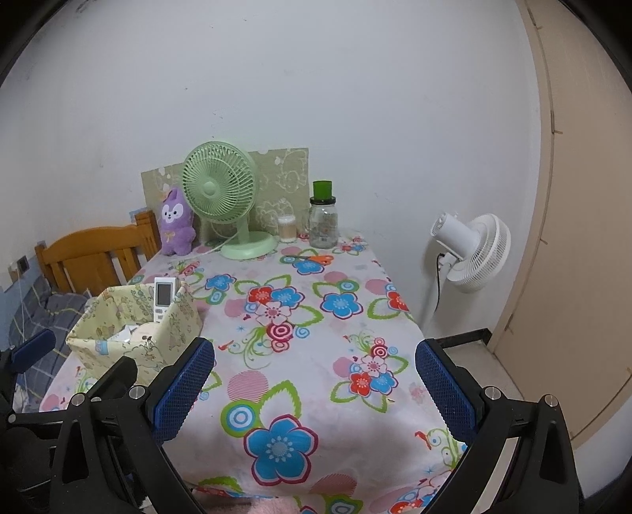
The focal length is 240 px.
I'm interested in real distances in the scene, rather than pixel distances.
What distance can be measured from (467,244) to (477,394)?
0.75 meters

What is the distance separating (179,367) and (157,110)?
0.88 m

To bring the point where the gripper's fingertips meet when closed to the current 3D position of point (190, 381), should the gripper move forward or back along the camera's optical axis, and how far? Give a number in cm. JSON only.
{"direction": "back", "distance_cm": 4.7}

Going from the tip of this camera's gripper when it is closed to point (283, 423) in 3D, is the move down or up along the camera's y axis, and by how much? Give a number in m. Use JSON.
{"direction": "down", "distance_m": 0.148}

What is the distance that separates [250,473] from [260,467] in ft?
0.05

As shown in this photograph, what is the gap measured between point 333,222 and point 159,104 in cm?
72.1

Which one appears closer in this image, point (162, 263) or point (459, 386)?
point (459, 386)

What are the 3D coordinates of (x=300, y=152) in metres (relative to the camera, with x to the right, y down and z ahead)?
(-0.044, -0.369, 0.691)

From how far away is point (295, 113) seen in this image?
2.062ft

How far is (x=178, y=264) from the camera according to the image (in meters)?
0.64

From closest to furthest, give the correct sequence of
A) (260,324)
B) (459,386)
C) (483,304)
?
(459,386), (260,324), (483,304)

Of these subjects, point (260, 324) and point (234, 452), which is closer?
point (234, 452)

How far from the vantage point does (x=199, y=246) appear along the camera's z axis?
0.76 m

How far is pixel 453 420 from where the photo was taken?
66mm

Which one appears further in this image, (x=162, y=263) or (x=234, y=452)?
(x=162, y=263)

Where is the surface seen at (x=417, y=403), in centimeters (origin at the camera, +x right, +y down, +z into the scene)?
(13.5, 17.2, 26.3)

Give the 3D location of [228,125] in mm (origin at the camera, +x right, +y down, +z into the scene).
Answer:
(-268, -451, 627)

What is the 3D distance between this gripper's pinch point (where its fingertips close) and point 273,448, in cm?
19.6

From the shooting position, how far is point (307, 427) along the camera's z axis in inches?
9.76

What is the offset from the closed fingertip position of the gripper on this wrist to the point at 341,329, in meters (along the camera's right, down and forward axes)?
(0.046, 0.062, 0.273)

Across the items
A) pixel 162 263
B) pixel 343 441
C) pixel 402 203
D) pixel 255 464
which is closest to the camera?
pixel 255 464

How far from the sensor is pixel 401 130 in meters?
0.66

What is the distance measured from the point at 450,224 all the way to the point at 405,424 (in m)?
0.62

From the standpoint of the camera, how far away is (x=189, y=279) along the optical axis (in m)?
0.57

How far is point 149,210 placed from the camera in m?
0.70

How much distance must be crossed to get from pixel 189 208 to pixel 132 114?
452 millimetres

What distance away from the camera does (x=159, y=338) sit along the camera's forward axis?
253mm
